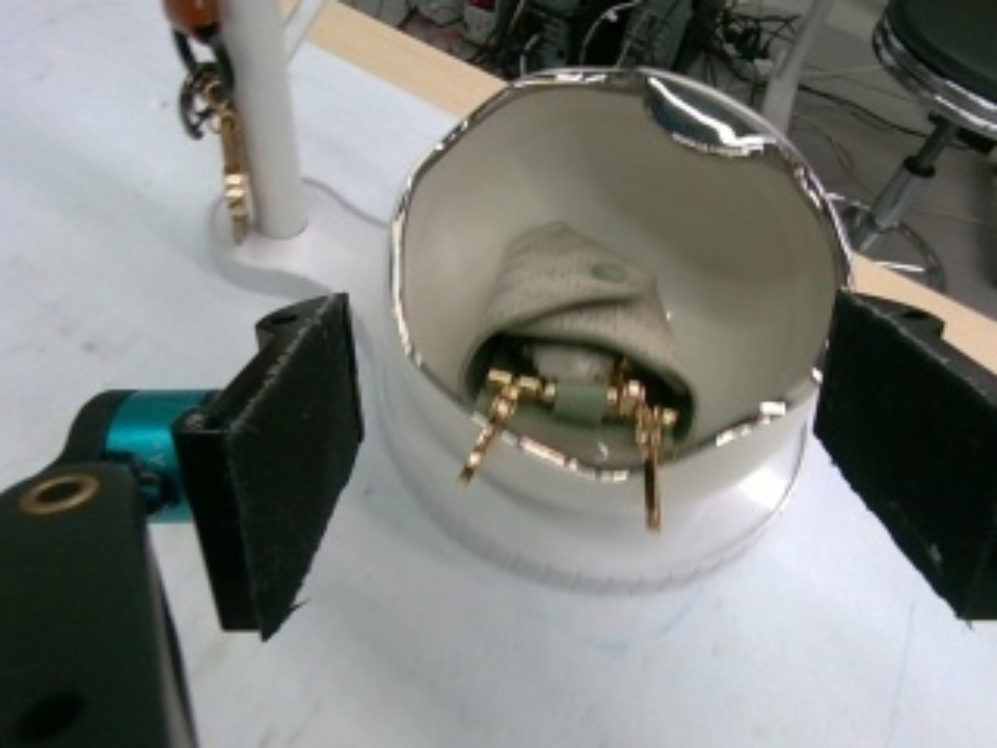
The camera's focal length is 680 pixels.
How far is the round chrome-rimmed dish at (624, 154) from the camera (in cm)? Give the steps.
Actual size ~ 15.6 cm
Opposite edges: (537, 575), (665, 73)
Size in the image = sqrt((665 - 537)**2 + (575 - 73)**2) = 518 px
Distance = focal length * actual size / size in the image = 680 * 15.6 / 518 = 20.5 cm
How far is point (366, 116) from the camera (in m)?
0.347
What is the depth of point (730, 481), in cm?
19.0
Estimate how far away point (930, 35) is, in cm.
84.2
